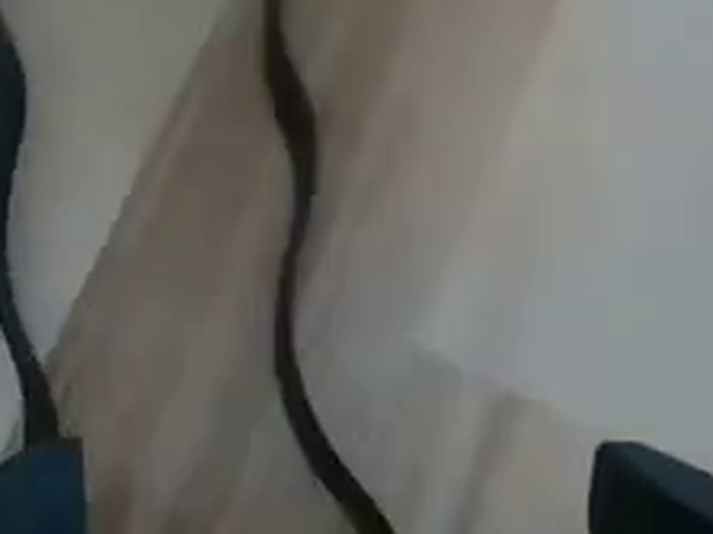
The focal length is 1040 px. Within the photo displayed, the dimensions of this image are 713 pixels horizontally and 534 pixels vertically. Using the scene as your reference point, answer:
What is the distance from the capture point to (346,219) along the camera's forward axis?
143mm

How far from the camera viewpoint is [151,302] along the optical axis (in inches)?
5.39

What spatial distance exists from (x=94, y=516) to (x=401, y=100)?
0.232 feet

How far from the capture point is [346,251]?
5.58 inches

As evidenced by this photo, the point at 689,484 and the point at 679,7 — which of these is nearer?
the point at 689,484

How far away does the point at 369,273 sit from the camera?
5.56 inches

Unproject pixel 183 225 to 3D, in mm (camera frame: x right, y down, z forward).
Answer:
(-24, -6, 140)

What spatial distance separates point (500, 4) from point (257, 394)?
0.067 metres

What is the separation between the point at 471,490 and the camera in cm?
13.5

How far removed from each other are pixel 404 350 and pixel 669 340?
0.118 feet

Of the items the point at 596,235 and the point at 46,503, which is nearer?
the point at 46,503

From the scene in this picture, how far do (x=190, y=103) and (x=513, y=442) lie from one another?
6.4 cm

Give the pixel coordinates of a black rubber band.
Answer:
(155, 282)

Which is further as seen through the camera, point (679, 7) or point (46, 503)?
point (679, 7)

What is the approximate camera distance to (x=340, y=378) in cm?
13.7

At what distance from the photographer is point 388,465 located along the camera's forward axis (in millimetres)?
134

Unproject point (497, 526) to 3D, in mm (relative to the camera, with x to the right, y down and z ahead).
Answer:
(18, 33, 134)

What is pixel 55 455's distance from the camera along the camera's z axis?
96 millimetres
